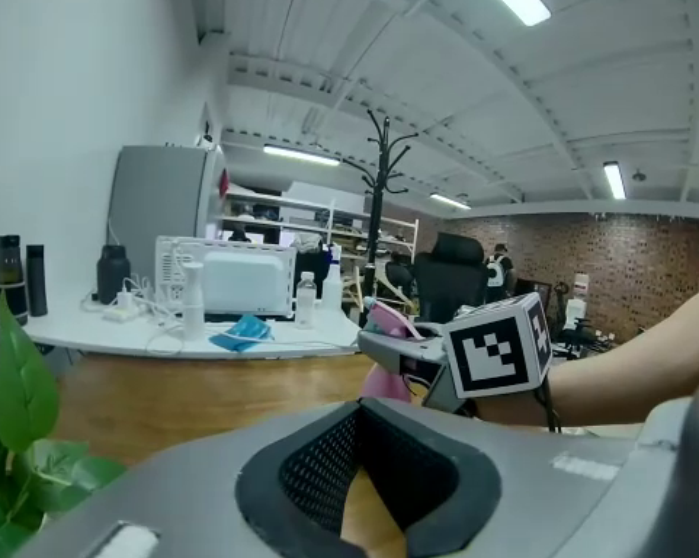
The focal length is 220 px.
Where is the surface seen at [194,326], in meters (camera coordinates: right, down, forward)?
(-0.378, 0.114, 0.463)

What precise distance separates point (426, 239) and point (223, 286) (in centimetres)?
463.9

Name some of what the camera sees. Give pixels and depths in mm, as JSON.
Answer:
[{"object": "bottle", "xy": [384, 378], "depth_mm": 229}]

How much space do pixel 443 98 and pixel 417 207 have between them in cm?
286.7

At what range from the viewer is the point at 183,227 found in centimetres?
90.8

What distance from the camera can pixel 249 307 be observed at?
67.0 centimetres

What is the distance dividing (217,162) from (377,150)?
2933mm

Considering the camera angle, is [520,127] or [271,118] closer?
[520,127]

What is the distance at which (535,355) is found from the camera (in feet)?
0.363

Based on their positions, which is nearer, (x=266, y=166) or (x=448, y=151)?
(x=448, y=151)

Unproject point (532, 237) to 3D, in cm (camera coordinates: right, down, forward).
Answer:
(337.3, -77.6, 335.8)

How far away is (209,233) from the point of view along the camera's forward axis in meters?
1.058

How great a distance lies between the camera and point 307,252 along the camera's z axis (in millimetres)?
2069

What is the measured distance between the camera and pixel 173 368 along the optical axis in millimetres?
368

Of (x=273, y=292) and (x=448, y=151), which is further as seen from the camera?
(x=448, y=151)

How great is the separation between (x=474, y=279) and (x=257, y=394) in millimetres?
1245

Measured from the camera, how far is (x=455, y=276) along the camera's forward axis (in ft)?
3.912

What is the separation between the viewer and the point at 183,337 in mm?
466
